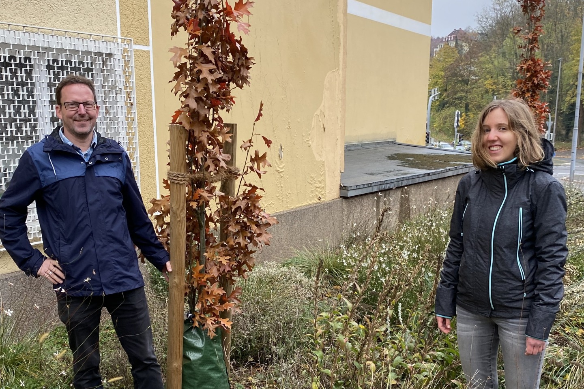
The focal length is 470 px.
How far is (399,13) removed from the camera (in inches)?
521

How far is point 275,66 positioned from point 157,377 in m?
4.04

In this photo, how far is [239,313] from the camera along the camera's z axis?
3512 mm

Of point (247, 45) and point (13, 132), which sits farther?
point (247, 45)

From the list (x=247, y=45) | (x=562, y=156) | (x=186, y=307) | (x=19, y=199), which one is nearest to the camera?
(x=19, y=199)

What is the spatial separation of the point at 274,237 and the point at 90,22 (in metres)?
3.08

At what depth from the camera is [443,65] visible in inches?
2199

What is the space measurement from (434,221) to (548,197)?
3.87 m

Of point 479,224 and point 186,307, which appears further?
point 186,307

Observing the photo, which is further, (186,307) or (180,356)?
(186,307)

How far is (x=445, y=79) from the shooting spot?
54.2 m

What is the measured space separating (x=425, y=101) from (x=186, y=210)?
13472 mm

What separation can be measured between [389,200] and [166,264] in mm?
5222

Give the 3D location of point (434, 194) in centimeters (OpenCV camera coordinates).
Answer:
(256, 0, 839)

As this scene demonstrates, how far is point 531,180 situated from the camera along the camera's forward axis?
7.63 ft

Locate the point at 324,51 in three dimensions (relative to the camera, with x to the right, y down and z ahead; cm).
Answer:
(44, -193, 630)

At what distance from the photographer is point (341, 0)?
6.44 meters

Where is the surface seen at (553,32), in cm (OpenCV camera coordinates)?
(2227, -1381, 3981)

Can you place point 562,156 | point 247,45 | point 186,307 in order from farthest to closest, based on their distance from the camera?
point 562,156 → point 247,45 → point 186,307

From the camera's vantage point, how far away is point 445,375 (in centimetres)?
309

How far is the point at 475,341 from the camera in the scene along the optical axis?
8.33 feet

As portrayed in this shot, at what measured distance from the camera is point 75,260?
2.39 meters

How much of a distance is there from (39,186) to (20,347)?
1.19 metres
